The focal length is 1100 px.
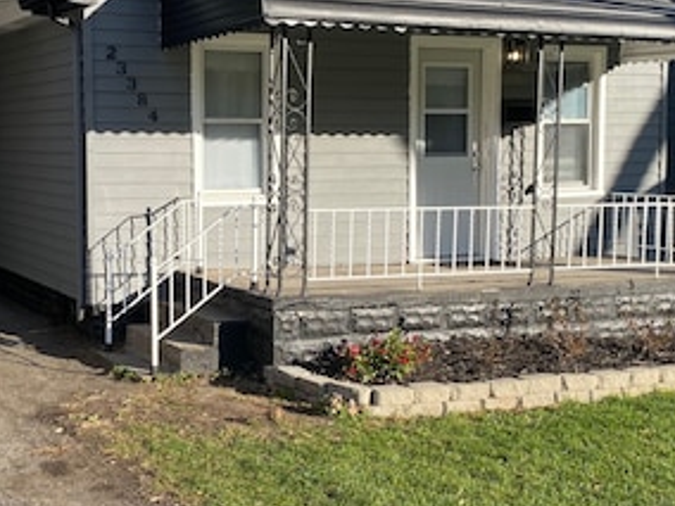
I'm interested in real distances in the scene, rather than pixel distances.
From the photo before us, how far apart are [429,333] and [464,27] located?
94.9 inches

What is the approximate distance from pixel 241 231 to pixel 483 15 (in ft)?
9.64

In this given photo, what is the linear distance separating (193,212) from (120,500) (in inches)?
184

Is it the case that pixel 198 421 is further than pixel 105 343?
No

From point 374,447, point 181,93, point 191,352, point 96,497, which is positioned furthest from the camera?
point 181,93

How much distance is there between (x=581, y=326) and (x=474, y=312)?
101 cm

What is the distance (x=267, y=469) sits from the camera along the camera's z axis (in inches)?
239

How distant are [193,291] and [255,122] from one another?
1840 millimetres

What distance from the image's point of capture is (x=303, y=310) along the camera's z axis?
26.8 ft

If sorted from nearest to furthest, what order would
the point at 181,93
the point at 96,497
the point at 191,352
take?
the point at 96,497 → the point at 191,352 → the point at 181,93

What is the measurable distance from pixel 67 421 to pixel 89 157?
3105 mm

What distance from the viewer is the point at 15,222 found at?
11.7 metres

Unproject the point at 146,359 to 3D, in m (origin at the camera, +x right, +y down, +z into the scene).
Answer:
(-1.53, 0.85, 8.68)

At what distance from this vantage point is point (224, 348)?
8428 mm

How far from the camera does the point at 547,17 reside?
30.0 ft

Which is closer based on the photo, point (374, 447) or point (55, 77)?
point (374, 447)

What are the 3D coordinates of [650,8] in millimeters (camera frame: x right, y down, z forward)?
(2968, -2335, 10788)

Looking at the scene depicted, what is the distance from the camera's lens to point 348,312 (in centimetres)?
838

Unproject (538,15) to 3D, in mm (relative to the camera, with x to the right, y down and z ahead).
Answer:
(1618, -1927, 9101)

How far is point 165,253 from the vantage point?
9.73 meters

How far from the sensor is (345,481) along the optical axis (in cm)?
587

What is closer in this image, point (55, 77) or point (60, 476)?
point (60, 476)

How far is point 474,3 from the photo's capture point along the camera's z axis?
908 centimetres
